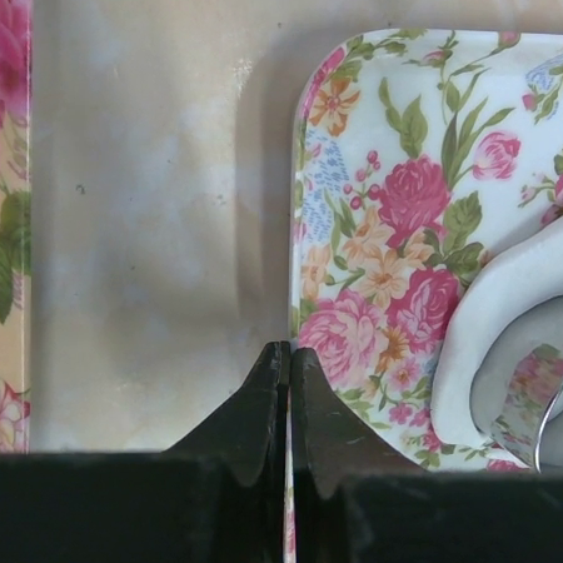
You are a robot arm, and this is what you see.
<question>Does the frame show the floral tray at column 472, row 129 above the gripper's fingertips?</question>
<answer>yes</answer>
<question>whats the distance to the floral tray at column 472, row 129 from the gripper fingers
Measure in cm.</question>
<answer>9</answer>
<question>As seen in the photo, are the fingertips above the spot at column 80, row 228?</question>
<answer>no</answer>
